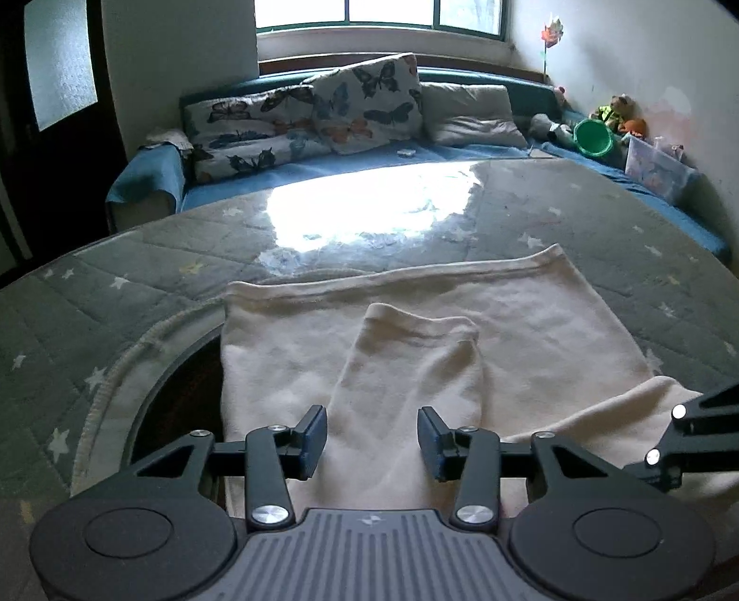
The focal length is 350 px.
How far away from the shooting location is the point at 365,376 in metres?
0.20

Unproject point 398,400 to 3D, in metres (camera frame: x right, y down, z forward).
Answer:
(0.016, 0.056, 0.192)

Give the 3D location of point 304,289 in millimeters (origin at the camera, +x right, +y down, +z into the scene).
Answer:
(-48, -9, 258)

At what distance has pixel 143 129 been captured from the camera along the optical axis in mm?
1385

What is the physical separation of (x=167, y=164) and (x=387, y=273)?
1.16 meters

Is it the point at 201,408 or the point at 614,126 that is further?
the point at 614,126

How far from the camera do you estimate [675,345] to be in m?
0.22

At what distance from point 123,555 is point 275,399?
15.7cm

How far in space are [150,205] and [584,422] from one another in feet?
3.89

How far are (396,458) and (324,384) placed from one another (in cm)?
6.2

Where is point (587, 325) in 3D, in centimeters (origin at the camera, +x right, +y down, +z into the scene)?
(16.4, 1.6, 22.9)

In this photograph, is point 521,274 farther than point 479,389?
Yes

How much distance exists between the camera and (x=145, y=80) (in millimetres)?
1239

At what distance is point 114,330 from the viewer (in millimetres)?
236

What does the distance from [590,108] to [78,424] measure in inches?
109.01

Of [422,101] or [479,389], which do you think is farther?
[422,101]

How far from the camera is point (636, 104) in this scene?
1.46m

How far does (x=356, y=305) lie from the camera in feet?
0.82

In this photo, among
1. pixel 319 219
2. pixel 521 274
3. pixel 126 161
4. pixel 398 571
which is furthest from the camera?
pixel 126 161

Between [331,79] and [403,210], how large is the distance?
145.4 cm

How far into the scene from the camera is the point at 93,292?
27.4 cm

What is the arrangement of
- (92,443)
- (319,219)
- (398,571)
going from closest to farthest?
(398,571) → (92,443) → (319,219)

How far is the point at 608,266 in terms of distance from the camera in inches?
11.76
